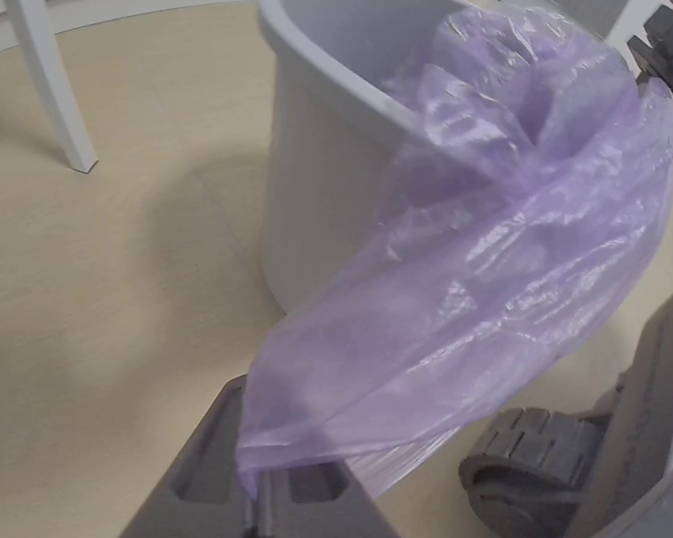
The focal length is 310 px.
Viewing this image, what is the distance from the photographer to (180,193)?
0.312 metres

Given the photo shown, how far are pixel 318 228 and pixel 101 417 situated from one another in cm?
23.5

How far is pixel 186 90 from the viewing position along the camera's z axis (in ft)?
1.279

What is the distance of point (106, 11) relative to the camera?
1.343 feet

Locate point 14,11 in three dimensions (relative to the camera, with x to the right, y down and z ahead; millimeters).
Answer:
(-238, -197, 104)

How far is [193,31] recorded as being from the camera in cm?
47.7

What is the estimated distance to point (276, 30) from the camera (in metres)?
0.089

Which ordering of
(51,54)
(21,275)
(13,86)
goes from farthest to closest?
(13,86), (21,275), (51,54)

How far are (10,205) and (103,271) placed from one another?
16.3cm

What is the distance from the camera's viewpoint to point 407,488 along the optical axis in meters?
0.261

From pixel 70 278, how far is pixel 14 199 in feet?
0.480

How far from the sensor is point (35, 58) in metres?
0.146

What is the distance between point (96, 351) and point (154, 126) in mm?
299

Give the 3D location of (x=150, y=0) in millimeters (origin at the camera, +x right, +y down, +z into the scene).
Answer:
(-384, -598, 453)

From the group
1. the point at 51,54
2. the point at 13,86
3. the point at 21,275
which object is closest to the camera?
the point at 51,54

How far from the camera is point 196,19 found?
1.652 feet

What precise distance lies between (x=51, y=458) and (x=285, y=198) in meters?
0.280

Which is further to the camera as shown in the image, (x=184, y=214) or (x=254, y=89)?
(x=254, y=89)

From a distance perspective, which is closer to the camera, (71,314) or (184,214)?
(71,314)

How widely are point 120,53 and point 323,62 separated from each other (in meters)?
0.585

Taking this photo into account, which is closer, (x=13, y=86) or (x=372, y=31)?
(x=372, y=31)

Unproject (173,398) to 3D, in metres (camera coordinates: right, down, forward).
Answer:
(-0.128, 0.113, 0.230)

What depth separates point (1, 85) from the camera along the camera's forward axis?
0.920 feet
